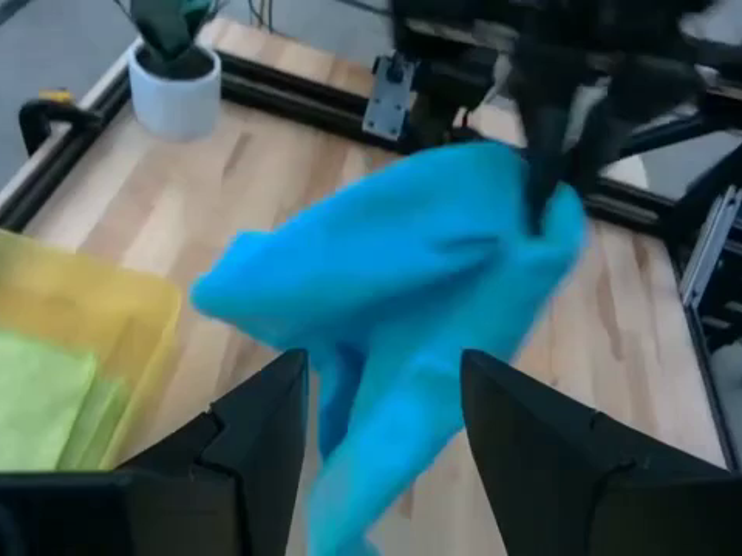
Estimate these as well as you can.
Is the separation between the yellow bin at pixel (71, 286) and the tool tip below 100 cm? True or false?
true
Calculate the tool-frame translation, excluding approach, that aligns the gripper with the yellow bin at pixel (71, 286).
left: 23.9 cm, down: 9.2 cm
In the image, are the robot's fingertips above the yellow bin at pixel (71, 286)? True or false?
false
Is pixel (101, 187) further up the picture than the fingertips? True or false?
true
